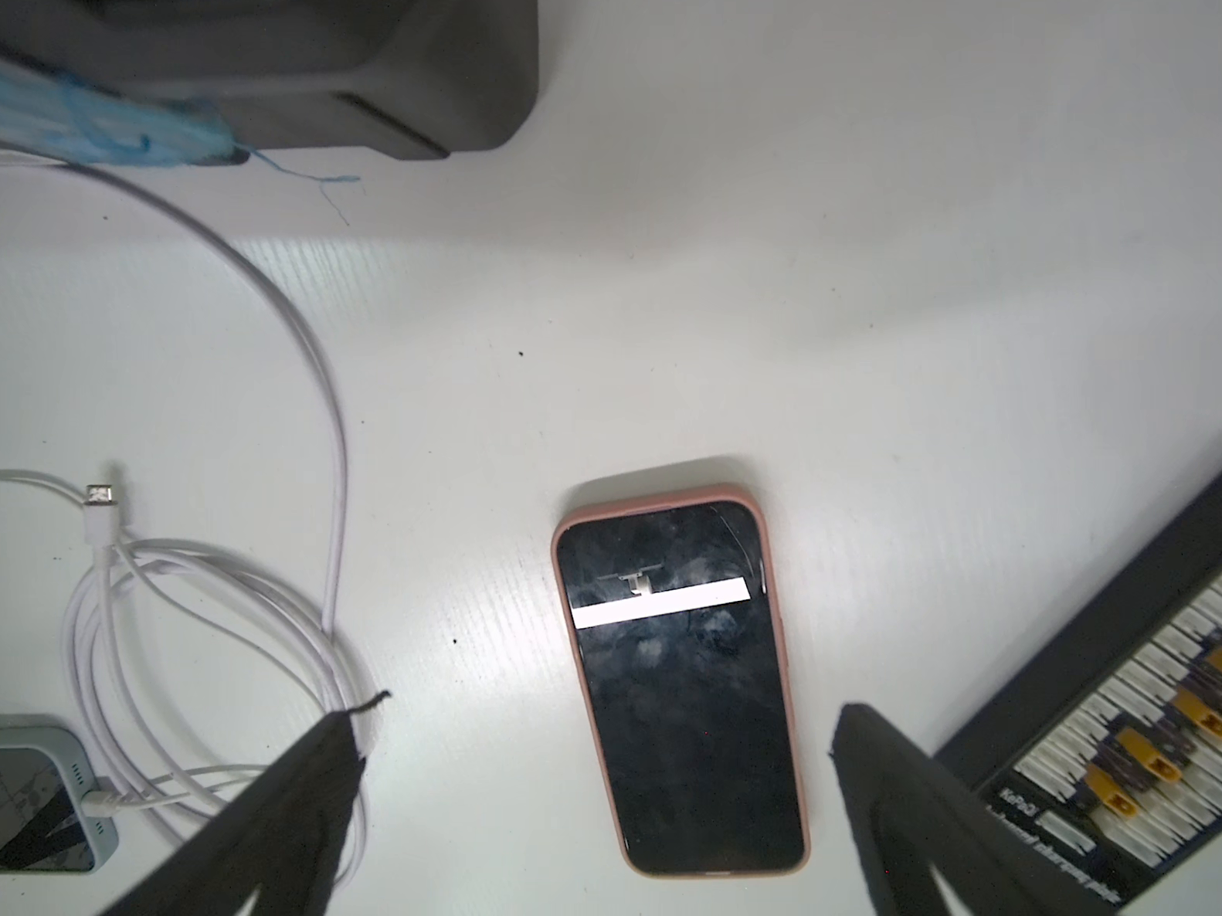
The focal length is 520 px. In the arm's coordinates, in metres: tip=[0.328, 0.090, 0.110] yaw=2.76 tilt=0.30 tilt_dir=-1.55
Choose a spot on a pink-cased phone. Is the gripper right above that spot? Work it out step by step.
Pink-cased phone: pixel (686, 686)
Going straight down, the gripper lands at: (626, 554)
Offset right in the image ~ 0.022 m
Offset up in the image ~ -0.047 m
Image right, in the arm's axes = (cos(yaw), sin(yaw)) = (cos(2.76), sin(2.76)) = (-0.928, 0.372)
Image up, in the arm's axes = (-sin(yaw), cos(yaw)) = (-0.372, -0.928)
Move = offset right * image right + offset up * image up = 0.022 * (-0.928, 0.372) + (-0.047) * (-0.372, -0.928) = (-0.003, 0.052) m
New position = tip + move = (0.328, 0.090) + (-0.003, 0.052) = (0.325, 0.142) m
Length of the move = sqrt((-0.003)**2 + 0.052**2) = 0.052 m
Lined up (within 0.02 m)? 0.052 >= 0.02, so no
